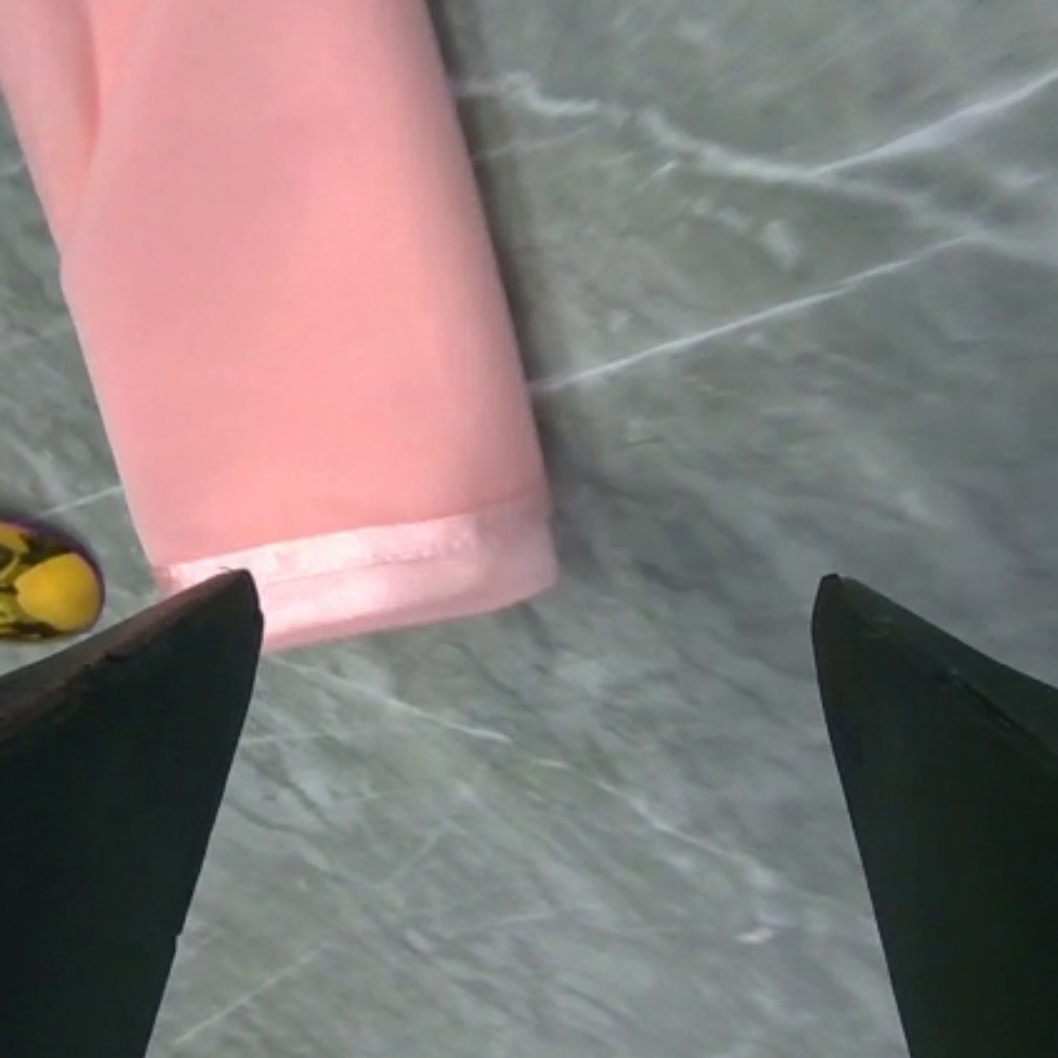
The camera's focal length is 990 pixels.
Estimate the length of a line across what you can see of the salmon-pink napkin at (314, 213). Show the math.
Actual size ≈ 8.2 cm
Opposite edges: (63, 285), (471, 169)
Size in the image = √((471 − 63)² + (285 − 169)²) = 424 px
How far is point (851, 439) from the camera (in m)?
0.192
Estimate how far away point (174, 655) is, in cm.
11.9
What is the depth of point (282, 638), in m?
0.202
